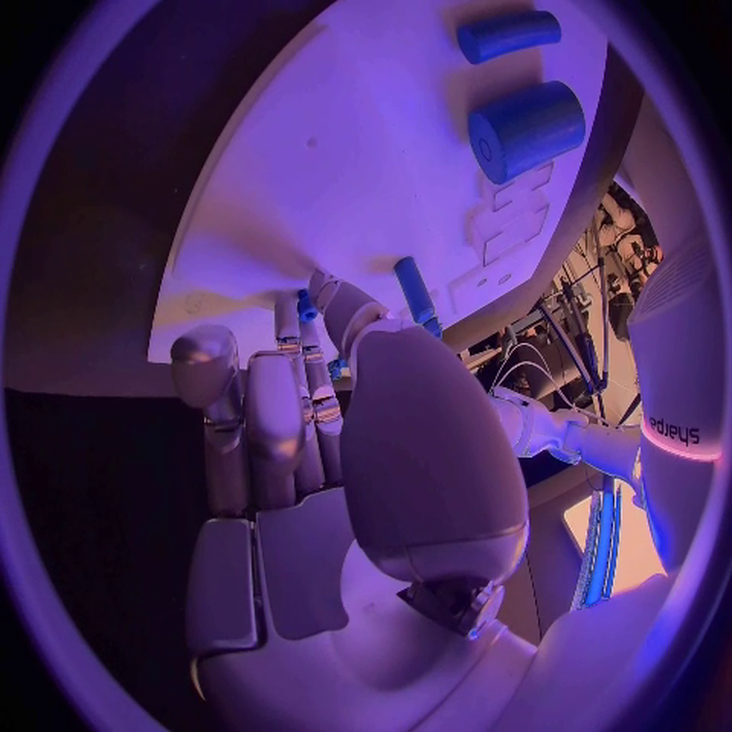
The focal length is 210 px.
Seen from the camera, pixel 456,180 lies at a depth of 9.8 cm.
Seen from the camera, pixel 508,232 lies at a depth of 12.8 cm.
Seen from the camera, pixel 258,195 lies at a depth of 7.5 cm.
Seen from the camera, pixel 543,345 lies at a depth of 111.3 cm.
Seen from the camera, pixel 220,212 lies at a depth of 7.2 cm.
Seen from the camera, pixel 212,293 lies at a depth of 10.9 cm.
